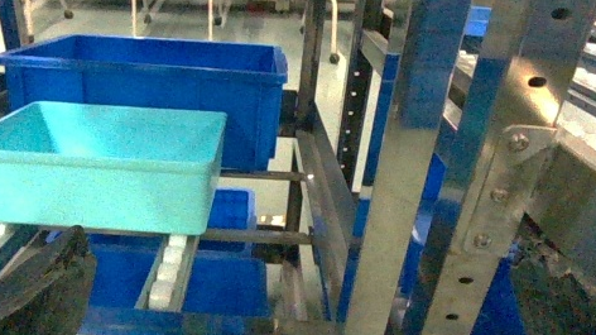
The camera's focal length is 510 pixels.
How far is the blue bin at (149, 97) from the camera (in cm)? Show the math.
True size ≈ 45.8 cm
Endpoints: (8, 83), (279, 110)
Apparent size = √((279 − 8)² + (110 − 83)²) = 272 px
Depth = focal length × true size / apparent size = 510 × 45.8 / 272 = 85.9 cm
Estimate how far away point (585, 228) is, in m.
0.346
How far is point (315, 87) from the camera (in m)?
1.138
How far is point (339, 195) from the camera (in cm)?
74.9
